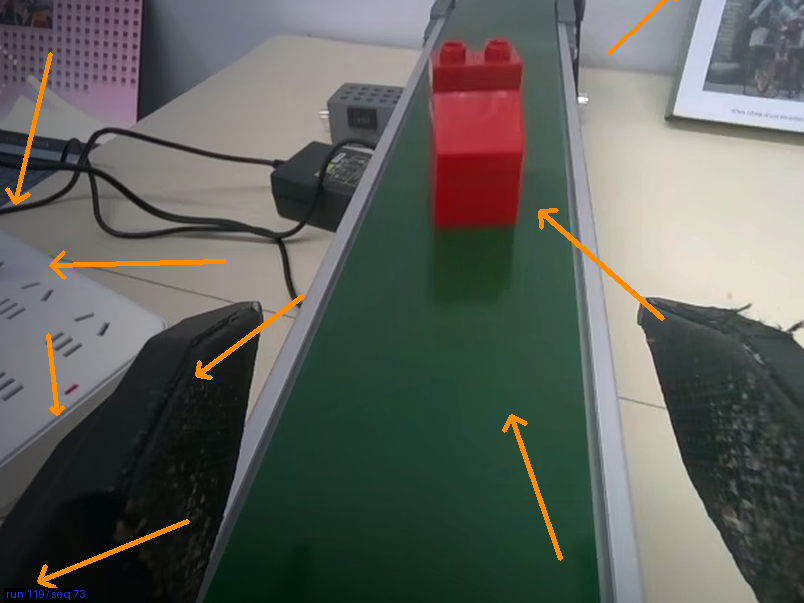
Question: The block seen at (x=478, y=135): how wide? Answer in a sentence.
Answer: Edge to edge, the block seen at (x=478, y=135) spans 3.2 centimeters.

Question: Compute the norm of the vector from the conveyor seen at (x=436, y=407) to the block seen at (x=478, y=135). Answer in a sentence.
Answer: The conveyor seen at (x=436, y=407) and the block seen at (x=478, y=135) are 9.6 centimeters apart.

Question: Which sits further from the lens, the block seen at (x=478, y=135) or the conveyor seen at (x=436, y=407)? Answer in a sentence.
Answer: For the conveyor seen at (x=436, y=407) versus the block seen at (x=478, y=135), the deeper object is the block.

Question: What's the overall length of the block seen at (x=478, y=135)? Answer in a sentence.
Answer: The estimated length of the block seen at (x=478, y=135) is 6.4 centimeters.

